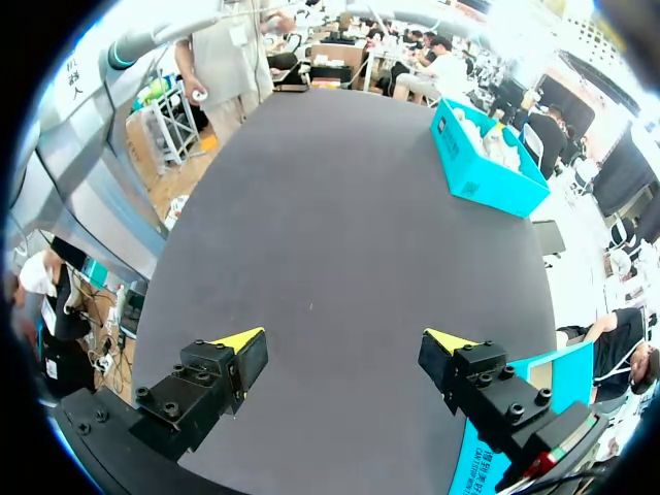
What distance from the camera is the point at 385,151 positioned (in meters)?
0.546

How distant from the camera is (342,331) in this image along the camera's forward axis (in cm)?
32.6

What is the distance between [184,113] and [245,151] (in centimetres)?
190.7

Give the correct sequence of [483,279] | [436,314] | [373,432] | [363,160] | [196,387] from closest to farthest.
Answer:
1. [196,387]
2. [373,432]
3. [436,314]
4. [483,279]
5. [363,160]

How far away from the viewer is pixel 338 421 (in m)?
0.258

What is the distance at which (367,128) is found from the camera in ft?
1.958

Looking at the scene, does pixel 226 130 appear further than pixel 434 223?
Yes

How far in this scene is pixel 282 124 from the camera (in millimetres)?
575

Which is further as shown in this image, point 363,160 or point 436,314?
point 363,160

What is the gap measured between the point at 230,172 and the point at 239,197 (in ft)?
0.333

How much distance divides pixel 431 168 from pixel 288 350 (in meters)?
0.554

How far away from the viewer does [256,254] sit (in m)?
0.371

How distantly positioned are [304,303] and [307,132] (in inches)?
19.24

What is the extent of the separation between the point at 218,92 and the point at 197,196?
0.653 meters

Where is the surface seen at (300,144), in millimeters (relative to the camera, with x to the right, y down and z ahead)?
(-121, -294, 526)

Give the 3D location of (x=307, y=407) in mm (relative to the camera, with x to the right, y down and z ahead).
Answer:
(-57, 233, 264)

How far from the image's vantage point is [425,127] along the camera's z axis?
0.654m

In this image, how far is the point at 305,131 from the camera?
0.561 m

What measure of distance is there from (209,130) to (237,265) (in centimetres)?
237.8

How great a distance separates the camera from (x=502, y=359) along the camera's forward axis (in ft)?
0.197

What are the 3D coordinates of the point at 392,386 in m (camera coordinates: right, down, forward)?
(0.074, 0.208, 0.291)

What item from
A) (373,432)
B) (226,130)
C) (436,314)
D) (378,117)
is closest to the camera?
(373,432)

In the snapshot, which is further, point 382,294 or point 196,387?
point 382,294
